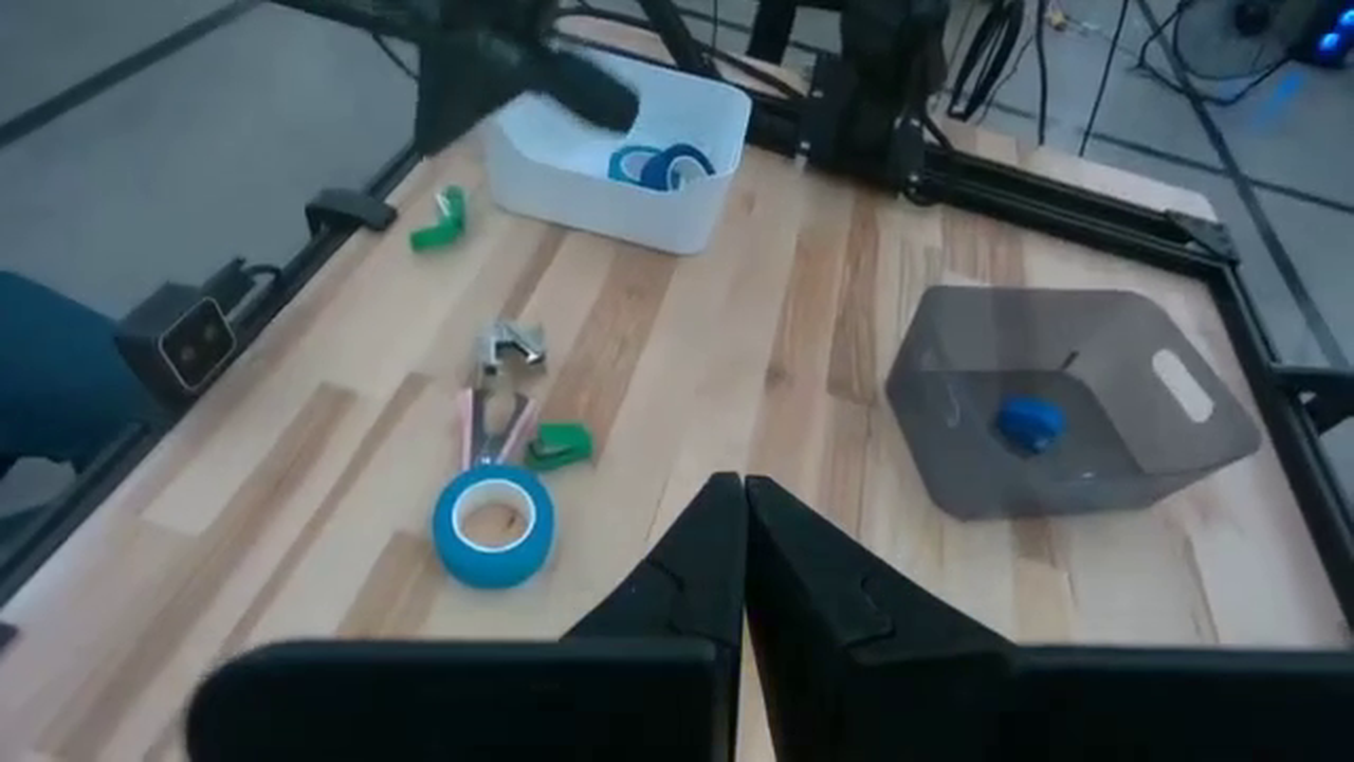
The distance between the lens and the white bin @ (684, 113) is 59 cm.
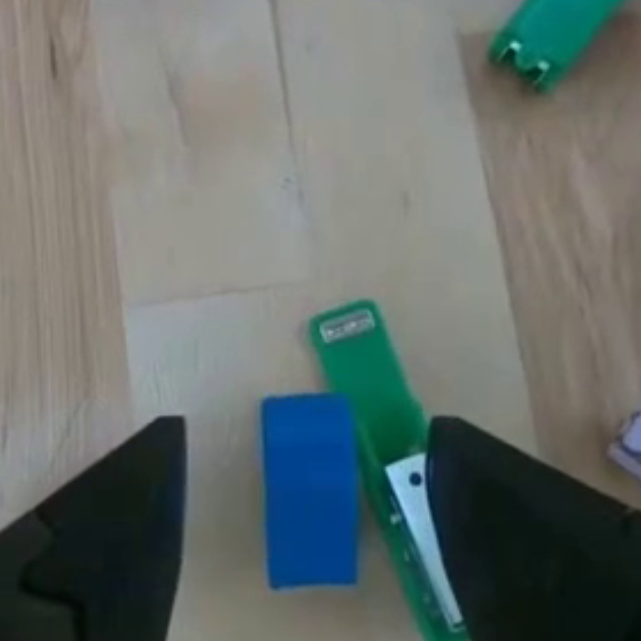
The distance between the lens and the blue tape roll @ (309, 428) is 15 cm.
